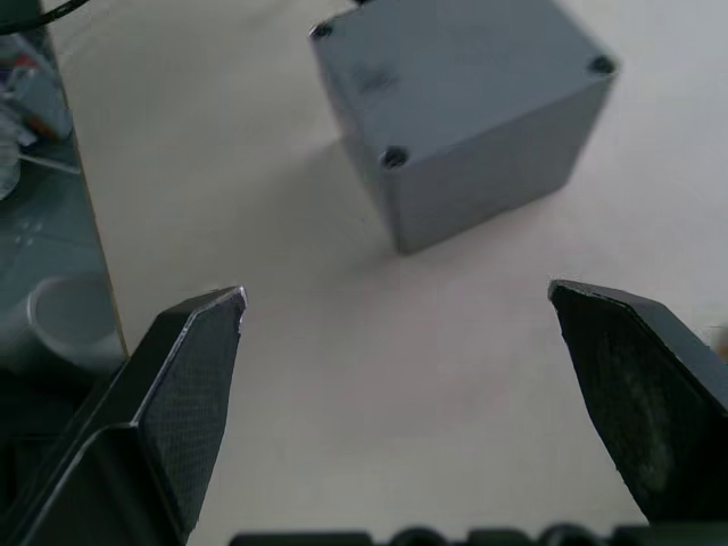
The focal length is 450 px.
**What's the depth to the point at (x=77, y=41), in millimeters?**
268 millimeters, roughly.

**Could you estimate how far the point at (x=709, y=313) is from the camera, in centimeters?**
Approximately 14.8 centimeters.

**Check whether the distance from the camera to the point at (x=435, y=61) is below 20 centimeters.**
Yes

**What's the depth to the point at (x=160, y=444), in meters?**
The point at (x=160, y=444) sits about 0.063 meters away.

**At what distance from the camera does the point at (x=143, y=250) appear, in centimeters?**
20.1 centimeters, roughly.

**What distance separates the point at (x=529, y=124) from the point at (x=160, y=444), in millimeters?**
Roughly 124 millimeters.

